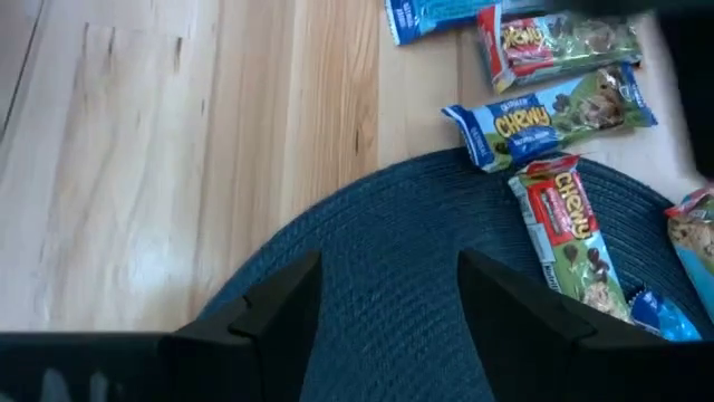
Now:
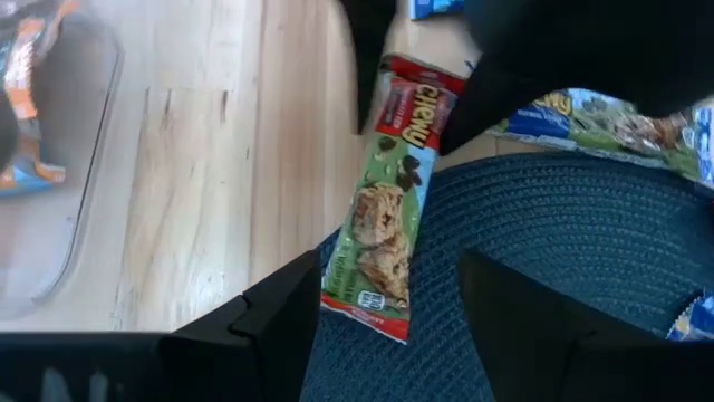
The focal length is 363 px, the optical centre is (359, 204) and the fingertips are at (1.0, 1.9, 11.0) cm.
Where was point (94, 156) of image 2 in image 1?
[16, 93]
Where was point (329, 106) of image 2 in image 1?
[295, 61]
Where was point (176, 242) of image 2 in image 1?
[115, 200]
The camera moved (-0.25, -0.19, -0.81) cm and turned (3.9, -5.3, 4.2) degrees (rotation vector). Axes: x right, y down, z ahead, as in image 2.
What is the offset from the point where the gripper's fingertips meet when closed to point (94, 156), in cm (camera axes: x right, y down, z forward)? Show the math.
Match in image 1: (16, 93)
Lens distortion: small
With the camera's turn undone = (16, 93) rotated by (-3.9, 5.3, -4.2) degrees = (74, 149)
Shift in x = 74 − 94 = -20 px
Pixels from centre = 74 − 359 = -285 px
Depth = (focal length × move right − pixels from centre × move ahead) / shift = (363 × (-0.25) − (-285) × (-0.81)) / (-20) = (-90.75 − 230.85) / (-20) = -321.6 / (-20) = 16.1 cm
Right of the camera ≈ -11.9 cm
Down from the camera ≈ -2.2 cm
Offset = (right, down, depth) − fingertips = (-11.9, -2.2, 16.1) − (1.0, 1.9, 11.0) = (-12.9, -4.1, 5.1) cm
Would the fingertips close on that exact spot? no
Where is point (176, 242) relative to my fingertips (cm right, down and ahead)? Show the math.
Match in image 1: (115, 200)
Lens distortion: small, but the shift is too small to rely on once the turn is undone
Estimated depth ≈ 15.8 cm
Right of the camera = (x − centre x) × depth / focal length = (176 − 359) × 15.8 / 363 = -8.0 cm
Down from the camera = (y − centre y) × depth / focal length = (242 − 204) × 15.8 / 363 = 1.7 cm
Offset = (right, down, depth) − fingertips = (-8.0, 1.7, 15.8) − (1.0, 1.9, 11.0) = (-9.0, -0.2, 4.8) cm
Would the fingertips close on that exact spot? no
